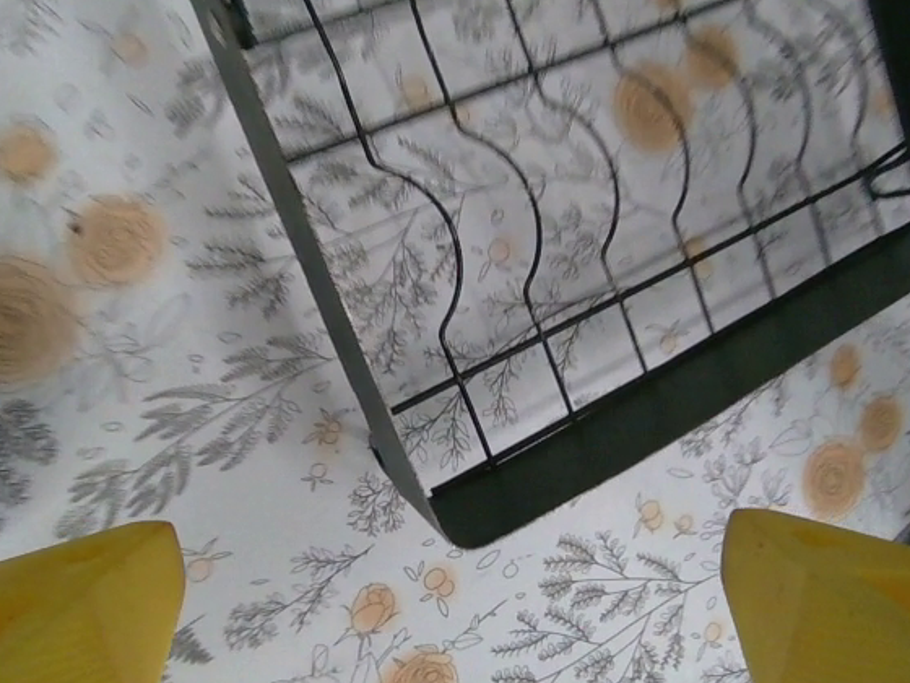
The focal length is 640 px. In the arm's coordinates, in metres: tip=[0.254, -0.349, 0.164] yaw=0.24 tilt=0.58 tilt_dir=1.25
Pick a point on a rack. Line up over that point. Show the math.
Rack: at (619, 412)
Spot straight below the gripper: (314, 423)
Offset right in the image: about 0.113 m
Offset up in the image: about 0.001 m
Image right, in the arm's axes = (cos(yaw), sin(yaw)) = (cos(0.24), sin(0.24)) = (0.971, 0.238)
Image up, in the arm's axes = (-sin(yaw), cos(yaw)) = (-0.238, 0.971)
Move = offset right * image right + offset up * image up = 0.113 * (0.971, 0.238) + 0.001 * (-0.238, 0.971) = (0.109, 0.028) m
New position = tip + move = (0.254, -0.349) + (0.109, 0.028) = (0.363, -0.321) m
Distance to move = sqrt(0.109^2 + 0.028^2) = 0.113 m
Already lined up (within 0.02 m)? 0.113 >= 0.02, so no
